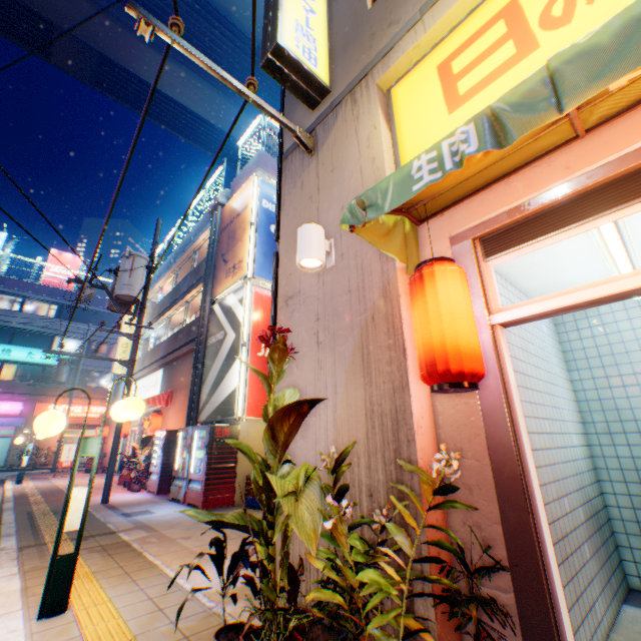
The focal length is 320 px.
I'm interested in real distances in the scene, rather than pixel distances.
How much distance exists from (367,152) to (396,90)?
79 cm

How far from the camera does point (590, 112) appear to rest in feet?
6.81

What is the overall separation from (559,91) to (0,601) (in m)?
6.46

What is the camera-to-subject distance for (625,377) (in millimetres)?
4008

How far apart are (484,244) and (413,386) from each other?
129cm

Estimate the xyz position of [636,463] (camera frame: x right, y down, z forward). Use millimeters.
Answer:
(3722, 1681, 3775)

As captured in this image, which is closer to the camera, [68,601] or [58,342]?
[68,601]

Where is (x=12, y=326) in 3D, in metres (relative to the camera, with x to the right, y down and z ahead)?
(-26.86, 0.48, 27.95)

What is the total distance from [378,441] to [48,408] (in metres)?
35.9

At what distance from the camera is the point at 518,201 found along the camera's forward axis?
2.44 m

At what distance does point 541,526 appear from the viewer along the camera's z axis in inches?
76.5

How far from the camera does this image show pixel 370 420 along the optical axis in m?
2.65

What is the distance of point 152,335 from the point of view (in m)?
19.9

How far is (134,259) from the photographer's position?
10828 millimetres

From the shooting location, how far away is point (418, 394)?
2.50 metres

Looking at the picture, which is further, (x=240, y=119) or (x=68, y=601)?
(x=240, y=119)

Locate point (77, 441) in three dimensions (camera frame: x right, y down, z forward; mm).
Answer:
(-23753, 11803, 31344)

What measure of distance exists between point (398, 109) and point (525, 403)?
324cm

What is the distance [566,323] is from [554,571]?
12.3 feet

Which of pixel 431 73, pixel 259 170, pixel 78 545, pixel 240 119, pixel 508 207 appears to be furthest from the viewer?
pixel 240 119

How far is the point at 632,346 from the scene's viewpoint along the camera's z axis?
402 centimetres

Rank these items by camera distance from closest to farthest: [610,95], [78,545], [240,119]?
1. [610,95]
2. [78,545]
3. [240,119]

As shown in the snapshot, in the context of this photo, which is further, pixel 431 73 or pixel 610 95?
pixel 431 73
